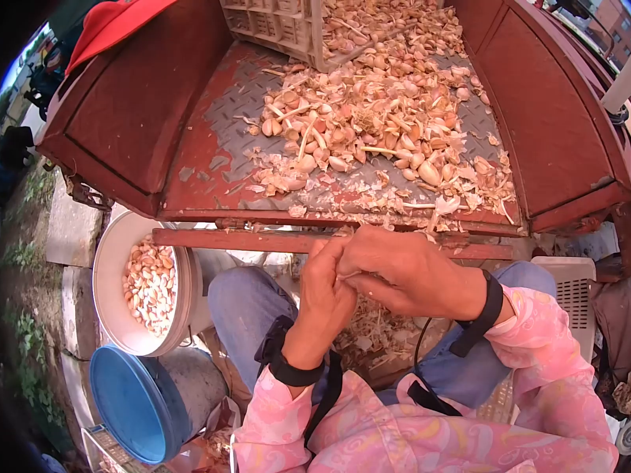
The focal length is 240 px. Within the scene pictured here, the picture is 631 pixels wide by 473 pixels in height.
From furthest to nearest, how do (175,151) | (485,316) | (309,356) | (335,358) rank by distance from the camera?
1. (335,358)
2. (175,151)
3. (309,356)
4. (485,316)

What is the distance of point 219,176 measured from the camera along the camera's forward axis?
345 mm

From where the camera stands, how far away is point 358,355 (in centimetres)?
61.6

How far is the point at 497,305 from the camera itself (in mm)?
171

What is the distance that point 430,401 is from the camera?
11.05 inches

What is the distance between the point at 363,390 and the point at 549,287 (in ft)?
1.089

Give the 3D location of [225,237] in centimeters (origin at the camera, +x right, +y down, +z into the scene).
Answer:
(-12.2, 0.1, 31.5)

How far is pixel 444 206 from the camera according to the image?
29.6 cm

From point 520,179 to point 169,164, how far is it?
60.8 cm

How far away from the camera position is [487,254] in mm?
324

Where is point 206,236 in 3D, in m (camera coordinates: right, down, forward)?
(-0.152, 0.000, 0.316)

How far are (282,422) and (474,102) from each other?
64.9 centimetres

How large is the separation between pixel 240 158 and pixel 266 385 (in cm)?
31.5

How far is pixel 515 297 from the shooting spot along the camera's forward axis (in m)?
0.177

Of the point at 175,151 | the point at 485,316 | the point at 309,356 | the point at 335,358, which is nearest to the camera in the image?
the point at 485,316

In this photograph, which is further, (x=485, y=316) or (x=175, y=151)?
(x=175, y=151)

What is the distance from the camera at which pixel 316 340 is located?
222mm

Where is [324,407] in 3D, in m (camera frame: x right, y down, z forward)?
(0.007, 0.272, 0.319)

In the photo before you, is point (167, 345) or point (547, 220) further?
point (167, 345)

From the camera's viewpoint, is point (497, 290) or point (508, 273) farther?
point (508, 273)

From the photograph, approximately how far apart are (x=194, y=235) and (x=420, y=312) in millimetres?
301

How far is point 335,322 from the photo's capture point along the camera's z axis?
0.224 meters

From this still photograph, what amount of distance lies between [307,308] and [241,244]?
0.449ft
